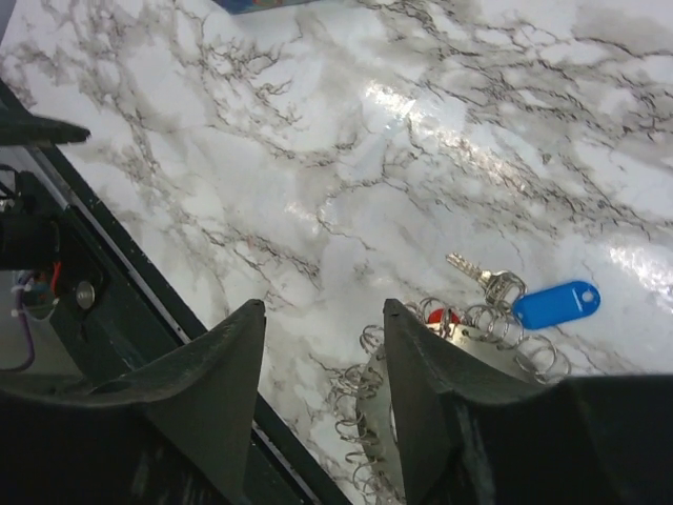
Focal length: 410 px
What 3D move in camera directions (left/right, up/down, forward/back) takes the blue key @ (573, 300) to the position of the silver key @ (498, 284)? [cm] Left 3.7 cm, then up 0.8 cm, then forward 2.1 cm
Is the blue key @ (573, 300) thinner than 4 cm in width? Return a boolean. True
